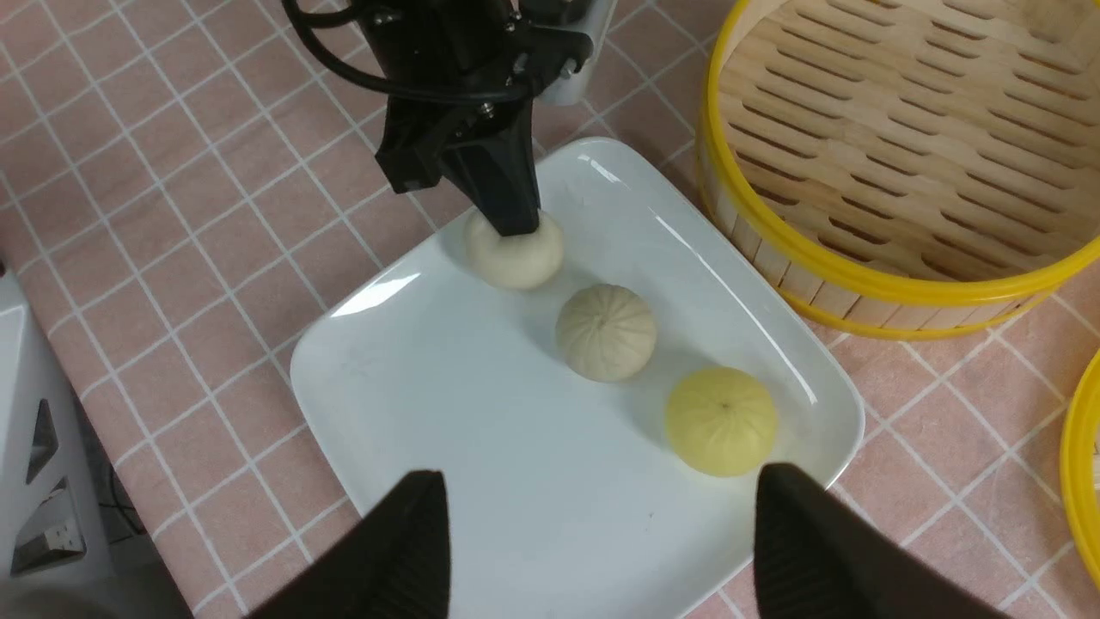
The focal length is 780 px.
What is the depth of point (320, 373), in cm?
43.9
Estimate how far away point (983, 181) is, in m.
0.423
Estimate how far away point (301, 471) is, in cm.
43.1
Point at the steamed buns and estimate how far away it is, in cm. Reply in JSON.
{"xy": [607, 331], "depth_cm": 39.4}
